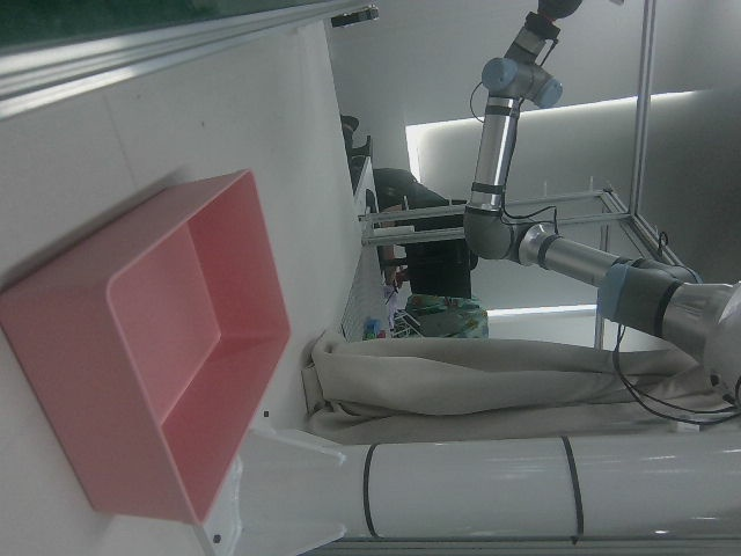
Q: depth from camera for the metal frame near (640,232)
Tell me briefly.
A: I'd estimate 63.2 inches.
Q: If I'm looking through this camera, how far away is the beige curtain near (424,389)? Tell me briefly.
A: Close to 41.7 inches.
